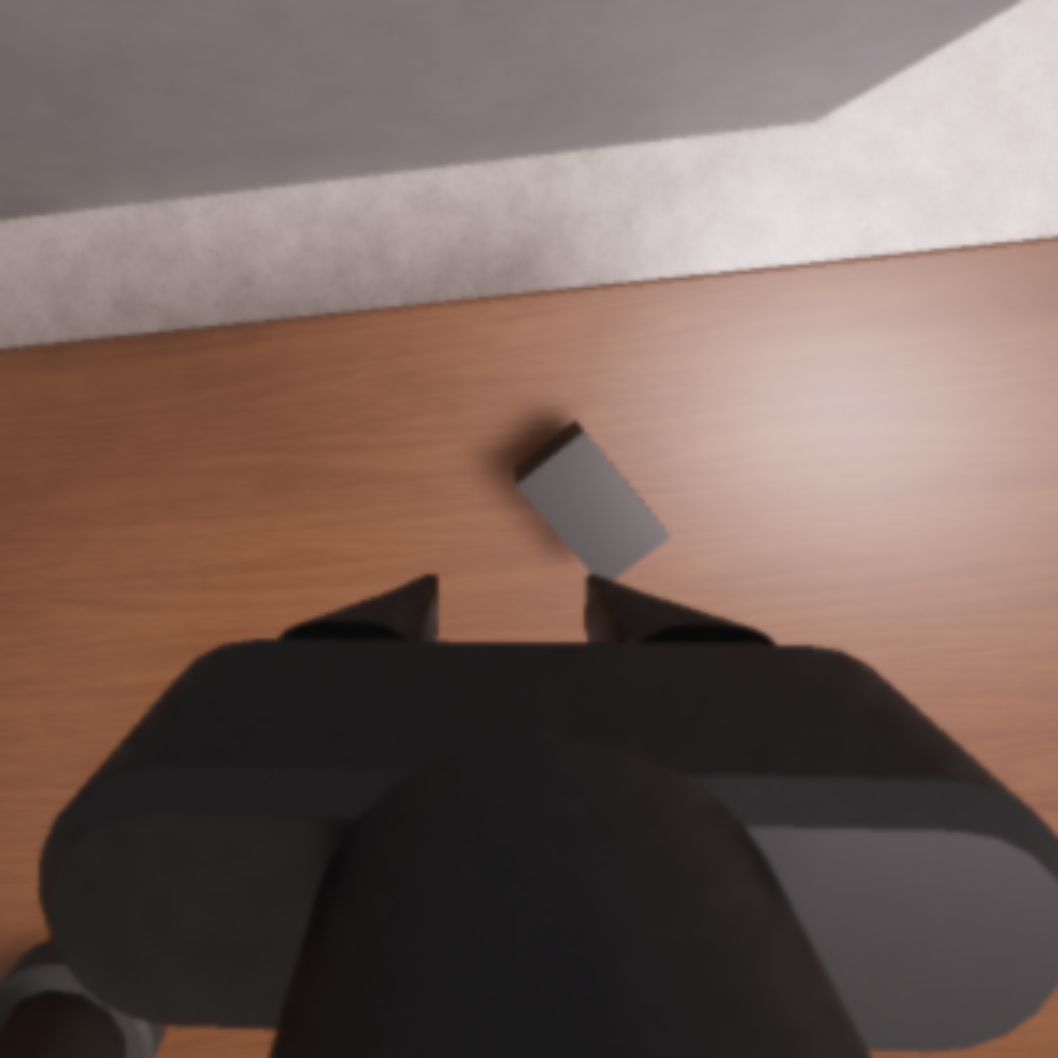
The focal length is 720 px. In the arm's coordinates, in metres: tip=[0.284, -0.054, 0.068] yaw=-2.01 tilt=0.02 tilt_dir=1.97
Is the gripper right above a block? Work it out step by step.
Block: pixel (588, 504)
Spot straight below the gripper: (503, 466)
Error right in the image ≈ 0.034 m
Error up in the image ≈ -0.008 m
Image right, in the arm's axes = (cos(yaw), sin(yaw)) = (cos(-2.01), sin(-2.01)) = (-0.425, -0.905)
Image up, in the arm's axes = (-sin(yaw), cos(yaw)) = (0.905, -0.425)
Move = error right × image right + error up × image up = 0.034 × (-0.425, -0.905) + (-0.008) × (0.905, -0.425) = (-0.022, -0.027) m
Goal = tip + move = (0.284, -0.054) + (-0.022, -0.027) = (0.262, -0.081) m
Length of the move = √((-0.022)² + (-0.027)²) = 0.035 m
Lined up (within 0.02 m)? 0.035 ≥ 0.02, so no
